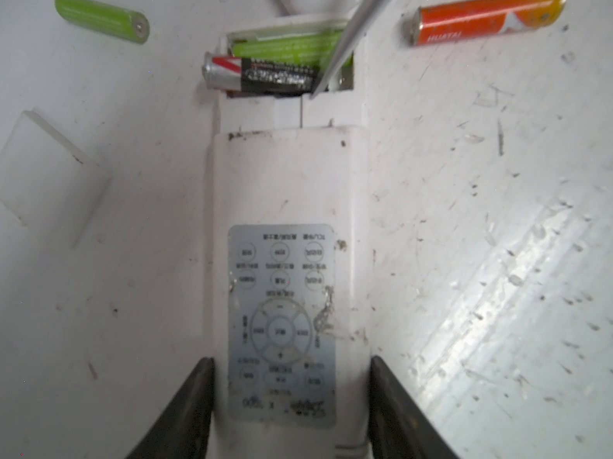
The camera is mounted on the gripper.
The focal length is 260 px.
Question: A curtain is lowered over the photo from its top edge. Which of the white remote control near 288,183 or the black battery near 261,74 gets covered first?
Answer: The black battery.

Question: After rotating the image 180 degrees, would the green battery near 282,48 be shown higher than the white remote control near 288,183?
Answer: No.

